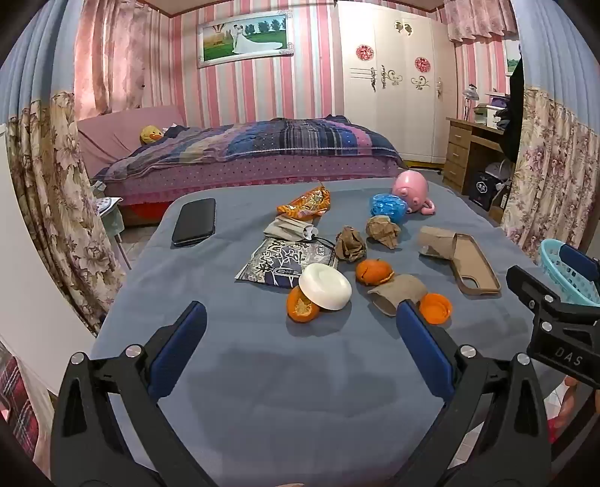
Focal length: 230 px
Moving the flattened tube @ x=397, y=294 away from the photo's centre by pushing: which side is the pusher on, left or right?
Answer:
left
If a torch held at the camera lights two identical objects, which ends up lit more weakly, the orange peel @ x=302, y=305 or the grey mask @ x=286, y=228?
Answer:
the grey mask
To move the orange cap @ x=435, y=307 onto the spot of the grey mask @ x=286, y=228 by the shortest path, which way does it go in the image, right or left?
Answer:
left
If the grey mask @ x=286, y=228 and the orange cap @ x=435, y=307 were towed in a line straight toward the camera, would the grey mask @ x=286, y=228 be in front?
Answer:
no
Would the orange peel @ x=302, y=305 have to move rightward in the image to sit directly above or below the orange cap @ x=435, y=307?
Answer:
yes
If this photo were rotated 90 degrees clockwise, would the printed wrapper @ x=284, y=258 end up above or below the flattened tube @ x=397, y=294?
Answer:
above
